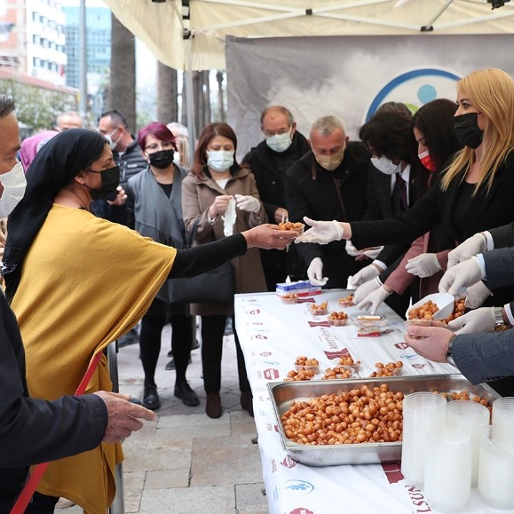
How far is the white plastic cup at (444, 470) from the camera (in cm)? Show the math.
Edges: (449, 427), (445, 513)
True size ≈ 18.7 cm
Apparent size = √((449 - 445)² + (513 - 427)²) = 86 px
Focal length ≈ 670 px
Depth = focal length × true size / apparent size = 670 × 18.7 / 86 = 145.7 cm
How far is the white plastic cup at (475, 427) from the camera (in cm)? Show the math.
Edges: (472, 400), (472, 486)
True size ≈ 20.4 cm
Apparent size = 486 - 400 = 86 px
Depth = focal length × true size / apparent size = 670 × 20.4 / 86 = 158.9 cm
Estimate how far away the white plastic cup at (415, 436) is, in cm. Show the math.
Edges: (425, 391), (420, 488)
True size ≈ 23.1 cm
Apparent size = √((425 - 420)² + (488 - 391)²) = 97 px
Depth = focal length × true size / apparent size = 670 × 23.1 / 97 = 159.6 cm
